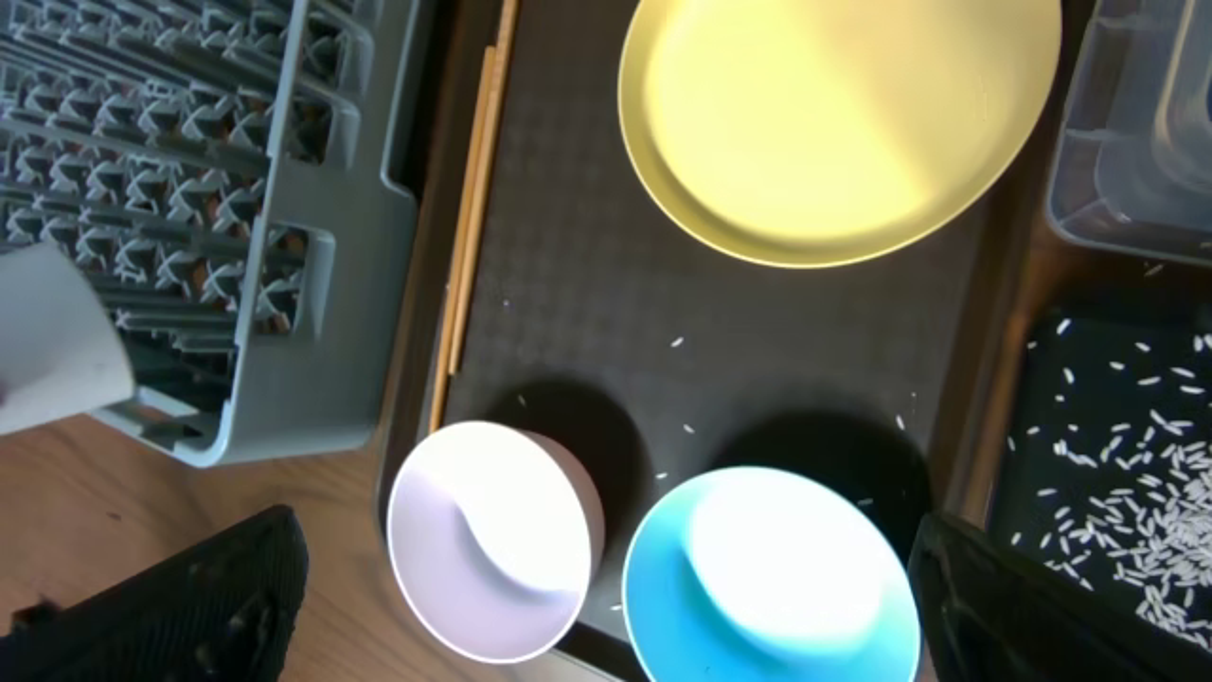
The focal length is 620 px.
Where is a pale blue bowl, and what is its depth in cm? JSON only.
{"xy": [692, 643], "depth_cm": 28.8}
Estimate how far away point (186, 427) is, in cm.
34.8
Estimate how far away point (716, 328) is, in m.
0.31
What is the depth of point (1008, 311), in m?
0.26
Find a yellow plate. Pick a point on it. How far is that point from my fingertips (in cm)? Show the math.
Where the fingertips would meet: at (599, 564), depth ≈ 9.5 cm
Yellow plate: at (826, 116), depth ≈ 28.8 cm
Forward = object depth − fingertip depth = 28.8 − 9.5 = 19.3 cm
Right of the fingertips ≈ 10.6 cm
Down from the fingertips ≈ -13.9 cm
Straight-line distance = √(forward² + right² + down²) = √(19.3² + 10.6² + (-13.9)²) = 26.0 cm
